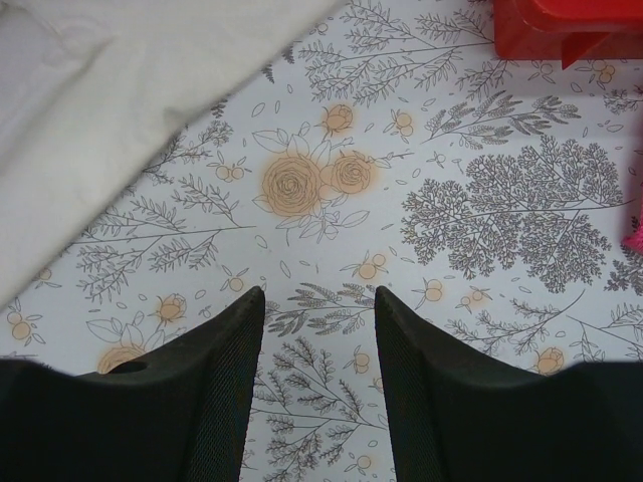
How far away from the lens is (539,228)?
26.8cm

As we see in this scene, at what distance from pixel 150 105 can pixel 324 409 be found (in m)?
0.24

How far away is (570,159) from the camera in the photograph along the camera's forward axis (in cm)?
26.9

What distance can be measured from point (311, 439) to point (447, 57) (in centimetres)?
27.7

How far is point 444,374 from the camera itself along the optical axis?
68mm

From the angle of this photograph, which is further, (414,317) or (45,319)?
(45,319)

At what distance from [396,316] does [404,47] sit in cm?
22.8

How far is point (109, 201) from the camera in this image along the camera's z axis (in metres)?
0.27

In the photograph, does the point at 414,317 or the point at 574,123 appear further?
the point at 574,123

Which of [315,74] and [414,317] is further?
[315,74]

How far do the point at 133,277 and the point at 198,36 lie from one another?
0.17 meters

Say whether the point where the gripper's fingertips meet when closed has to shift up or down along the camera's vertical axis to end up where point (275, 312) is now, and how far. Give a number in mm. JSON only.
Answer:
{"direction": "down", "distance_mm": 26}

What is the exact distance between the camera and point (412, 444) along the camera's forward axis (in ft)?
0.28

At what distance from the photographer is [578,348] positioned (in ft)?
0.87

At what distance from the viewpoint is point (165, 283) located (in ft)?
0.88

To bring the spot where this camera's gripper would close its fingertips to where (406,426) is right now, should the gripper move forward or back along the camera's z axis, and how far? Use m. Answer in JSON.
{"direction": "back", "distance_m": 0.059}

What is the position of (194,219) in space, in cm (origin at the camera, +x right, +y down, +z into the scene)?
(-8.7, -1.8, 26.9)

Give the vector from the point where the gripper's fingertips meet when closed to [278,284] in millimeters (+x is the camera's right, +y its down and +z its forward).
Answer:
(-28, 7, 119)

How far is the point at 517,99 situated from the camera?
270mm

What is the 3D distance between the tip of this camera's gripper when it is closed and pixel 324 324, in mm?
123

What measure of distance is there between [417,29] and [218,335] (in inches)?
10.34

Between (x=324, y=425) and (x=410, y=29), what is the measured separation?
0.28m

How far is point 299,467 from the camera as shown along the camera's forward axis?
265mm

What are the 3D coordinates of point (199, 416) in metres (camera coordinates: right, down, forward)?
(-0.022, 0.031, 0.071)

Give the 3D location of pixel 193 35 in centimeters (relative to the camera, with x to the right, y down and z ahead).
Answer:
(-8.9, -14.5, 27.1)
